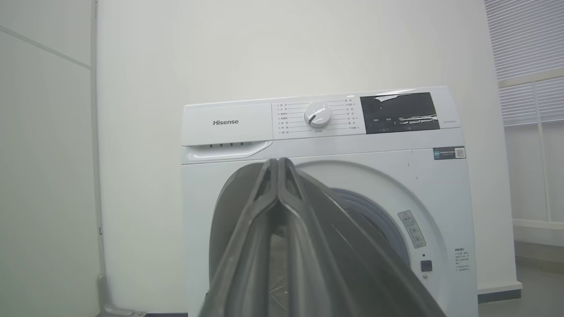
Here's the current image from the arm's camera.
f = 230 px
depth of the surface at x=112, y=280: 42.8 in
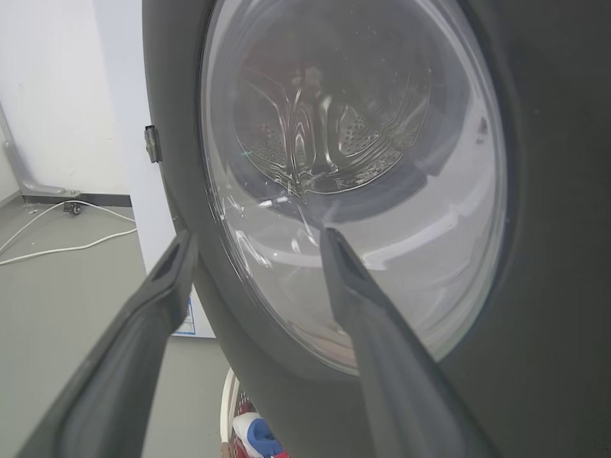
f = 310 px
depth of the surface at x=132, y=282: 30.8 in
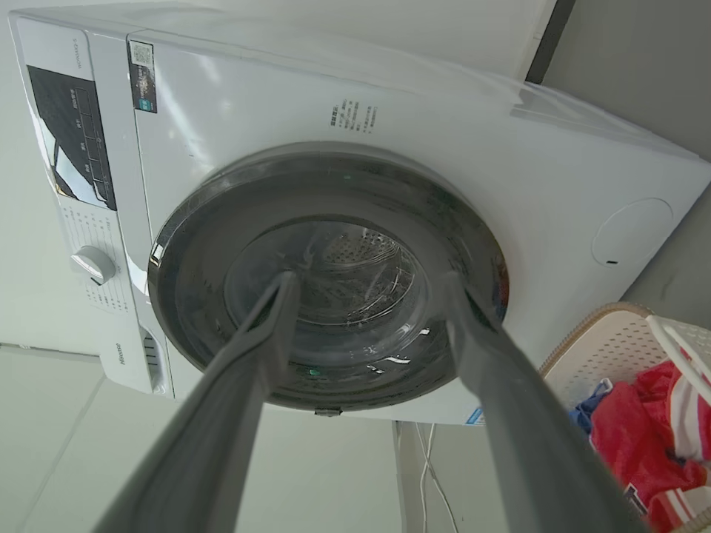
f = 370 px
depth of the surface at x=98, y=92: 14.6 in
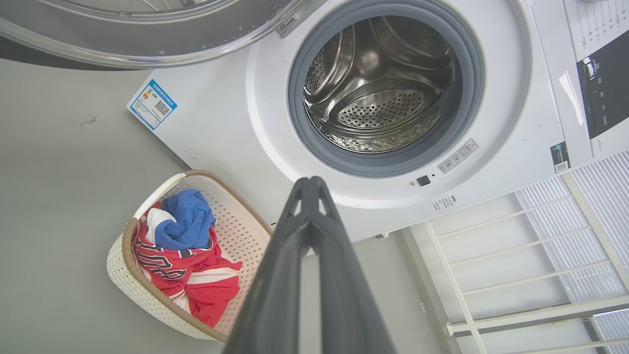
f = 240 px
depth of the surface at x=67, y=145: 17.1 in
